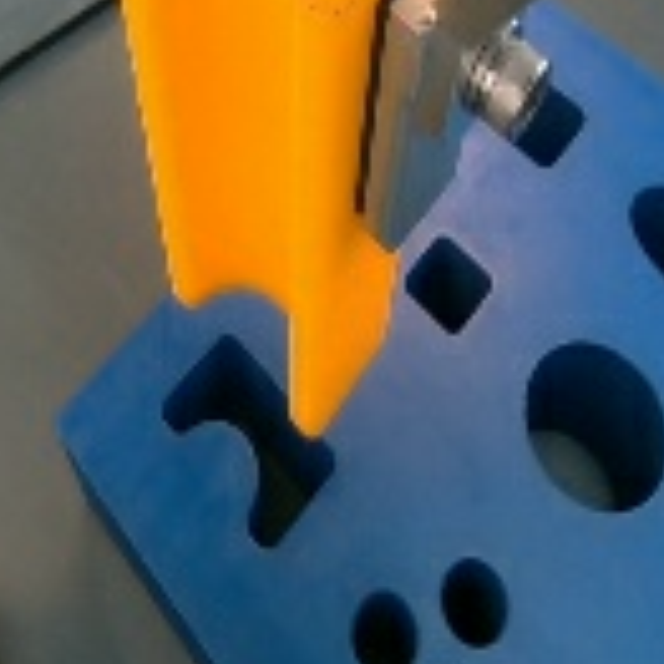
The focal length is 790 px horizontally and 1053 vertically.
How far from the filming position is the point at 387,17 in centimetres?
10.8

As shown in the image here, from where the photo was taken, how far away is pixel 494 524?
0.240m

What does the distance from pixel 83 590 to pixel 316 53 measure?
21.1 cm

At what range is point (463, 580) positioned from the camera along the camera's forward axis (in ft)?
0.797

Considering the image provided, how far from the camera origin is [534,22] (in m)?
0.320

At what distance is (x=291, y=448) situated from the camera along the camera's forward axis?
275mm

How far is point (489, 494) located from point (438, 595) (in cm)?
2.8

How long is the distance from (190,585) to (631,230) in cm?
17.3

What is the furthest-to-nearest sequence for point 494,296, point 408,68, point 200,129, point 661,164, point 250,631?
point 661,164
point 494,296
point 250,631
point 200,129
point 408,68

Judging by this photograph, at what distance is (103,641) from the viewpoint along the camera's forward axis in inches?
10.67

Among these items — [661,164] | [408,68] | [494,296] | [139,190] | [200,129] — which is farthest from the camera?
[139,190]

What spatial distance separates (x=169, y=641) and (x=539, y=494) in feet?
0.416

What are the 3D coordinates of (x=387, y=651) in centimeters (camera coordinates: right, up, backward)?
(1.7, -7.4, -25.5)

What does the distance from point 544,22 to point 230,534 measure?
0.199 m

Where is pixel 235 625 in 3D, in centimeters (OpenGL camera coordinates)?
(-2.7, -6.1, -22.6)

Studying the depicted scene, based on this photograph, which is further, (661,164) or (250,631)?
(661,164)

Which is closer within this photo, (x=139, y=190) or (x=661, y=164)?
(x=661, y=164)

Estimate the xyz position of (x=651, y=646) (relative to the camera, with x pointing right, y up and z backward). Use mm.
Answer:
(86, -63, -229)

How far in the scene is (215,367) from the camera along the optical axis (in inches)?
10.52

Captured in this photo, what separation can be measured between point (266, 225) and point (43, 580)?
0.522ft

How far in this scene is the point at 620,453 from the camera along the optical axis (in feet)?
0.934

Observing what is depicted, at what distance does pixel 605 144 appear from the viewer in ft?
0.971

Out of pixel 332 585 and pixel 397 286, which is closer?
pixel 332 585
